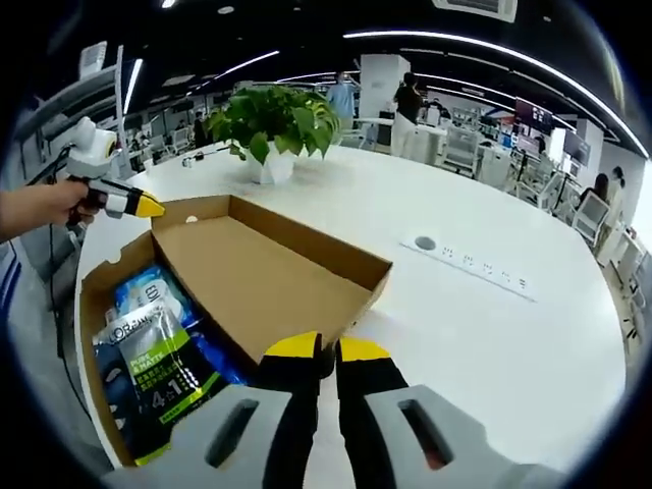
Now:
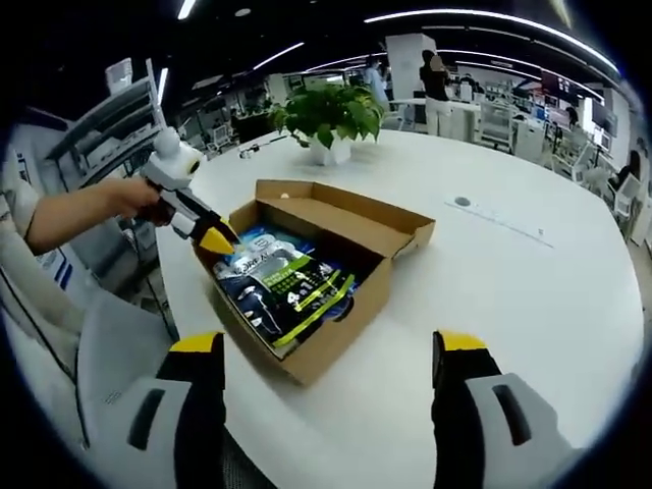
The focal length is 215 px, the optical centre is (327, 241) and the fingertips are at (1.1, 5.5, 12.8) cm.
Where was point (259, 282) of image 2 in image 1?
[126, 364]
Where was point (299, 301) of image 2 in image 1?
[164, 408]
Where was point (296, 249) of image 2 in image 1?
[179, 316]
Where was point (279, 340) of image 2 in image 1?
[143, 457]
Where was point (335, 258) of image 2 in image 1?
[219, 345]
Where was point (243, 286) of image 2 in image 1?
[111, 365]
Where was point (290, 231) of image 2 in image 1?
[180, 285]
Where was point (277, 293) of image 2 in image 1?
[141, 389]
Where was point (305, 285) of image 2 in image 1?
[174, 386]
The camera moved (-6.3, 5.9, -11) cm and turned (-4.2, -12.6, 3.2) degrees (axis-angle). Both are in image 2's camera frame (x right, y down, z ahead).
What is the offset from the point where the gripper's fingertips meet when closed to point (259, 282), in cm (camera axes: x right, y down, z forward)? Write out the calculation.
Match in image 1: (126, 364)
Lens distortion: too large to triangulate
Depth ≈ 25.7 cm
Right of the camera ≈ -8.5 cm
Down from the camera ≈ 5.2 cm
From the fingertips = (right, down, depth) - fingertips = (-8.5, 5.2, 25.7) - (1.1, 5.5, 12.8) = (-9.6, -0.3, 12.9) cm
If I closed now, would that point be between the fingertips? no
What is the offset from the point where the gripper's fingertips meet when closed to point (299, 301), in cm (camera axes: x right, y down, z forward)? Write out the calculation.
Match in image 1: (164, 408)
Lens distortion: too large to triangulate
Depth ≈ 23.0 cm
Right of the camera ≈ -3.1 cm
Down from the camera ≈ 6.6 cm
From the fingertips = (right, down, depth) - fingertips = (-3.1, 6.6, 23.0) - (1.1, 5.5, 12.8) = (-4.2, 1.1, 10.2) cm
If I closed now, would that point be between the fingertips? no
